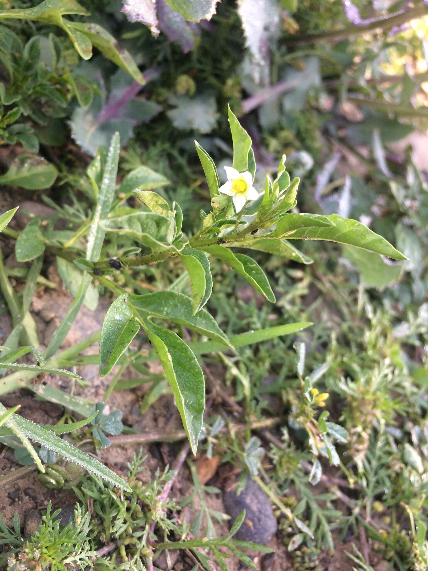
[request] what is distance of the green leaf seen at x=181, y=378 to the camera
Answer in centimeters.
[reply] 20.0 centimeters
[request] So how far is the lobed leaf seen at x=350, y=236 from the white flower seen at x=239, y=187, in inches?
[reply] 1.4 inches
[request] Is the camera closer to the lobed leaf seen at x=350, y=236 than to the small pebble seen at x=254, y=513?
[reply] yes
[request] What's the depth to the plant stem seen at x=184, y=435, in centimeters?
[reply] 25.6 centimeters
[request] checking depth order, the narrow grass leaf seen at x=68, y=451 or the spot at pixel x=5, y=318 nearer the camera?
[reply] the narrow grass leaf seen at x=68, y=451
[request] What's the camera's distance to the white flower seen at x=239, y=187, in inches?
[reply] 7.7 inches
